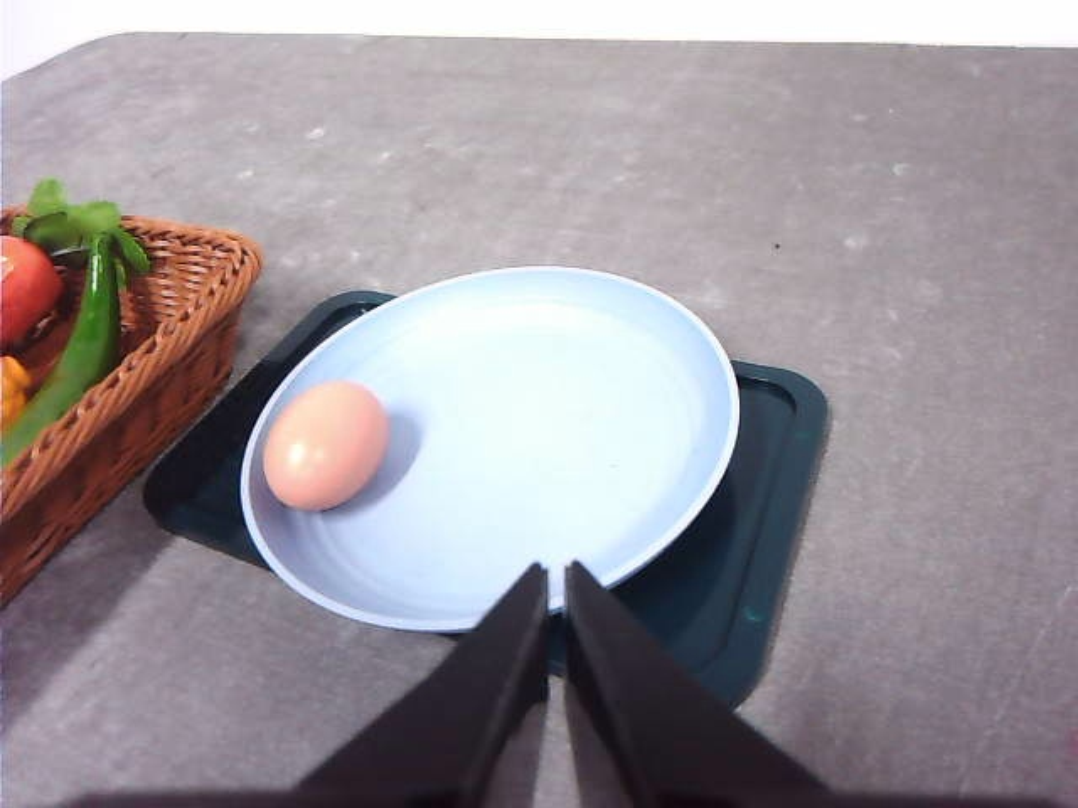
The brownish-pink egg is approximately 5.5cm in width.
The direct distance between the brownish-pink egg at 327,441 and the plate at 560,399 works out to 10.2cm.
Given the dark tray and the plate, the farther one from the lens is the plate.
